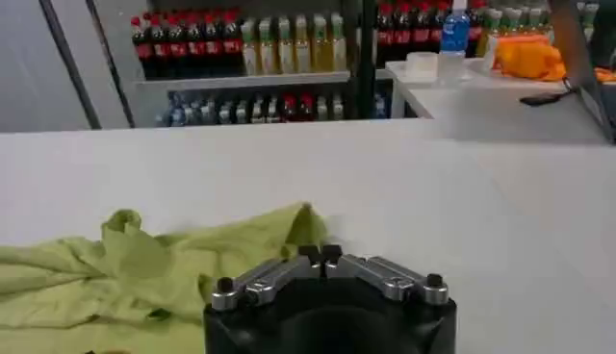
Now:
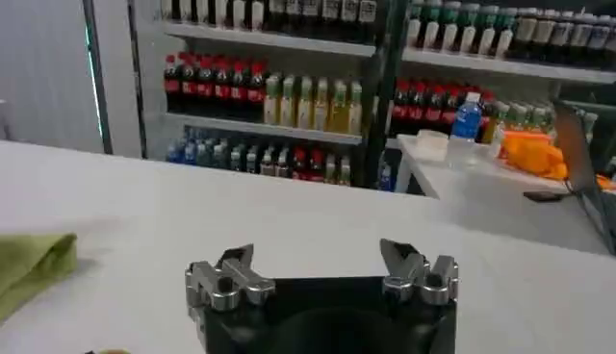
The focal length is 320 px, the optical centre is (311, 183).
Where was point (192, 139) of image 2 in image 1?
[178, 105]
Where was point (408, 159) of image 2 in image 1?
[399, 86]
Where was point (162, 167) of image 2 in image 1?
[148, 133]
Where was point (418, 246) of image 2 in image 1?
[415, 166]
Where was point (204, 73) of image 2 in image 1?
[174, 31]
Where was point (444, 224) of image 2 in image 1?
[440, 142]
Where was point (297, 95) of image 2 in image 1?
[276, 38]
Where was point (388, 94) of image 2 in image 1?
[370, 22]
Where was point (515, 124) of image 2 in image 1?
[509, 31]
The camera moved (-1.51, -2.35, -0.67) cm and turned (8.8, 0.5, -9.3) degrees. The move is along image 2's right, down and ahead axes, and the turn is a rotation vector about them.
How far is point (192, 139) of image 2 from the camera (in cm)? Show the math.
Same point in image 1: (178, 105)
Lens distortion: small
With the camera's turn undone = (178, 105) rotated by (-8.8, -0.5, 9.3) degrees = (189, 135)
Parallax in y = 135 − 139 = -4 px, too small to triangulate
Depth ≈ 158.4 cm
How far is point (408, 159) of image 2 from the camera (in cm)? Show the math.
Same point in image 1: (399, 86)
Lens distortion: small
With the camera's turn undone = (399, 86) rotated by (-8.8, -0.5, 9.3) degrees = (404, 152)
Parallax in y = 152 − 159 = -7 px, too small to triangulate
Depth ≈ 96.8 cm
